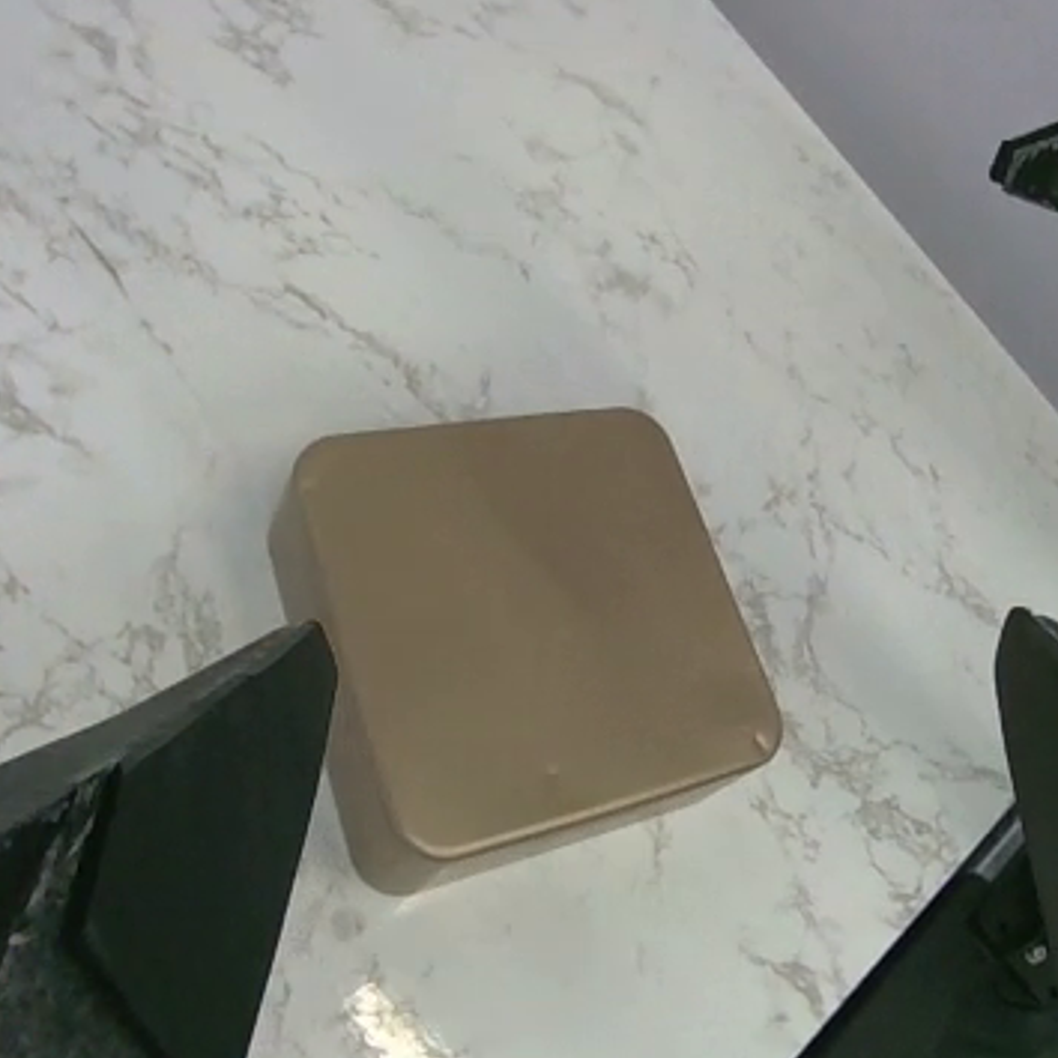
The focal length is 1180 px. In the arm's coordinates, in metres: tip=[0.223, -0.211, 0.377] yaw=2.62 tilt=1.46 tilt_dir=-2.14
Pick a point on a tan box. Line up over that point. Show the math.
Tan box: pixel (512, 581)
Spot straight below the gripper: (251, 1044)
Error right in the picture ≈ 0.066 m
Error up in the picture ≈ 0.175 m
Picture right, in the arm's axes = (cos(yaw), sin(yaw)) = (cos(2.62), sin(2.62)) = (-0.867, 0.498)
Picture up, in the arm's axes = (-sin(yaw), cos(yaw)) = (-0.498, -0.867)
Move = error right × picture right + error up × picture up = 0.066 × (-0.867, 0.498) + 0.175 × (-0.498, -0.867) = (-0.144, -0.119) m
Target = tip + move = (0.223, -0.211) + (-0.144, -0.119) = (0.079, -0.330) m
Length of the move = √((-0.144)² + (-0.119)²) = 0.187 m
Lined up before moving (within 0.02 m)? 0.187 ≥ 0.02, so no
